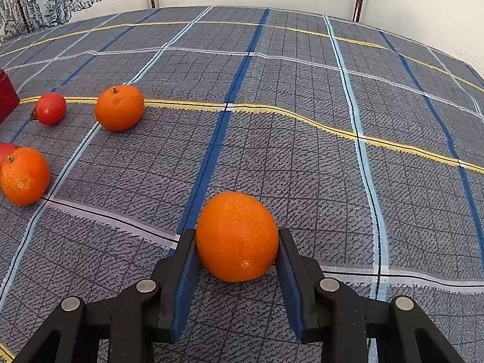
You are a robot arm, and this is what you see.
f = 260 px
the orange at 236,230 aperture needed - 1.3 inches
the orange at 236,230 z-depth - 3.9 inches
